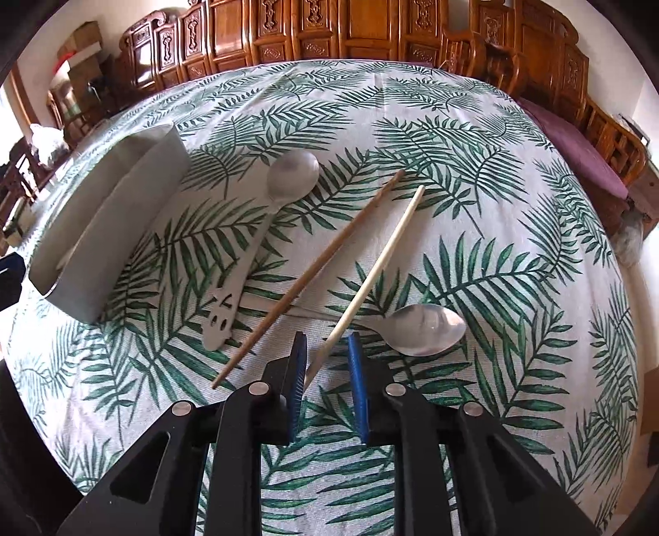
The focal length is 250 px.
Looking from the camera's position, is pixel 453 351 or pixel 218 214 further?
pixel 218 214

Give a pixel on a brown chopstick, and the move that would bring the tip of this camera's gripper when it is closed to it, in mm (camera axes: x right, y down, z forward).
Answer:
(313, 272), offset (-10, -40, 22)

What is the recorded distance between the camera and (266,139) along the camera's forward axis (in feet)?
0.783

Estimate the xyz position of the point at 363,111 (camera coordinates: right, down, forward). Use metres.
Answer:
(0.044, -0.204, 0.261)

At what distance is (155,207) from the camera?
19.0cm

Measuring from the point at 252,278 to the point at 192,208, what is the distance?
10.1cm

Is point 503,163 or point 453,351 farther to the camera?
point 503,163

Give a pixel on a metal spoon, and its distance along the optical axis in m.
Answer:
(424, 330), 0.120 m

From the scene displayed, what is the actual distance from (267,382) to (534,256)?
7.85 inches

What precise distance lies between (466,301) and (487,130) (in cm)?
26.9

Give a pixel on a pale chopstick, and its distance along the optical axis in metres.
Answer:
(370,280), 0.145 metres

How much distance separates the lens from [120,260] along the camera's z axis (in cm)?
16.1

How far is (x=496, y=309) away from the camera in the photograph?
133mm

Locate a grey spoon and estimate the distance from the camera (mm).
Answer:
(264, 231), 172 mm

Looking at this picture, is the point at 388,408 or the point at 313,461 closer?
the point at 388,408

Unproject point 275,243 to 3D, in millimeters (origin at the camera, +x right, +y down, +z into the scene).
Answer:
(-35, -24, 166)

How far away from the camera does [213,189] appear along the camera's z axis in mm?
202

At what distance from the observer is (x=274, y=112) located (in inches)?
10.85

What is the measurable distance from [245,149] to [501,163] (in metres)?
0.276

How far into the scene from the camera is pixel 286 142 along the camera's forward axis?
231mm

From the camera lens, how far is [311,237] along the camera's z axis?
16.6 centimetres
